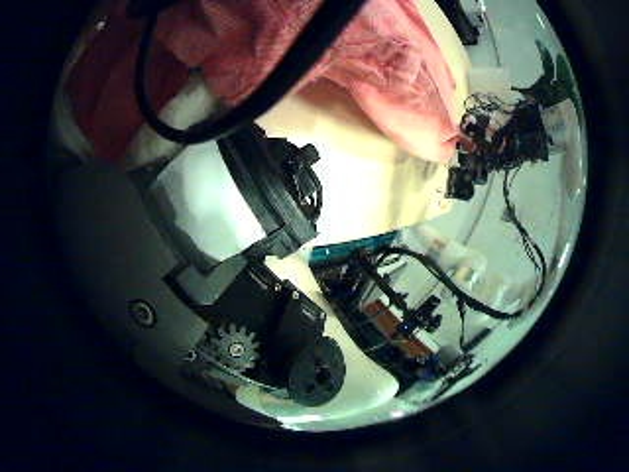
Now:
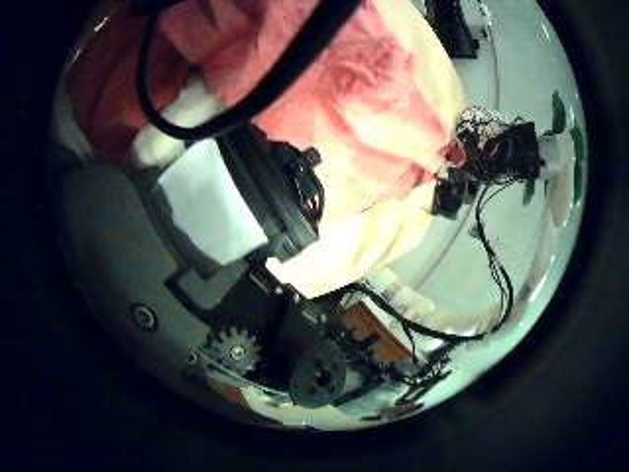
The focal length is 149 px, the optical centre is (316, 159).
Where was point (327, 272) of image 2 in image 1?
[377, 184]
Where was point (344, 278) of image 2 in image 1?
[390, 214]
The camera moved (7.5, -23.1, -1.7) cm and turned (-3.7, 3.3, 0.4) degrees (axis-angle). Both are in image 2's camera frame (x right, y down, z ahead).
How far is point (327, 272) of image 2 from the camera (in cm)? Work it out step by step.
Same point in image 1: (377, 184)
Lens distortion: too large to triangulate
Depth by eye ~ 28.9 cm
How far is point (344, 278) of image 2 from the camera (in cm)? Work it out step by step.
Same point in image 1: (390, 214)
Lens distortion: too large to triangulate
Depth by eye ~ 34.5 cm
